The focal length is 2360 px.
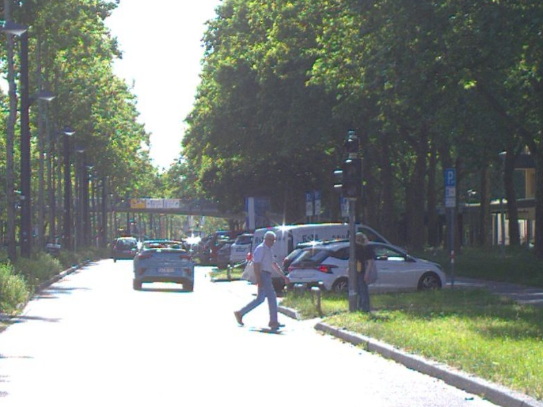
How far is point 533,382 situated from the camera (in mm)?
21489

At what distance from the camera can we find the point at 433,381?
24.7 meters

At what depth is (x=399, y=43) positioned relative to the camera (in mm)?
74577

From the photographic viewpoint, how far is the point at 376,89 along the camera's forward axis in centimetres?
7798

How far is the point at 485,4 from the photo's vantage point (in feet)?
202

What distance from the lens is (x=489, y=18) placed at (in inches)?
2571

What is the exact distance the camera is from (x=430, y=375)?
84.4 feet

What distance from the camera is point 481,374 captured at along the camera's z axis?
23810 mm

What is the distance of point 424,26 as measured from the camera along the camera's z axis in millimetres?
62003
